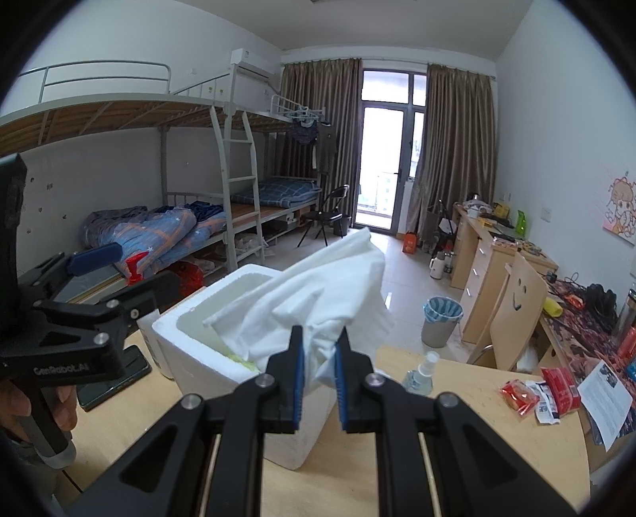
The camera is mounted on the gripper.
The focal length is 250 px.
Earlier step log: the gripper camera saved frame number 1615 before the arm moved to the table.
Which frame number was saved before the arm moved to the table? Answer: The saved frame was number 1615.
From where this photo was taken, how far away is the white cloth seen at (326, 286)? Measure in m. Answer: The depth is 0.13 metres.
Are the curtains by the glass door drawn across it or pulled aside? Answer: Pulled aside
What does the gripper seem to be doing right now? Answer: Moving a white cloth at a foam box
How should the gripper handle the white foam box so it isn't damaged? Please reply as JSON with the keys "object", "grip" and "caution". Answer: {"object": "white foam box", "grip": "light, even pressure on the side walls", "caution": "avoid squeezing hard, as foam can dent or crack"}
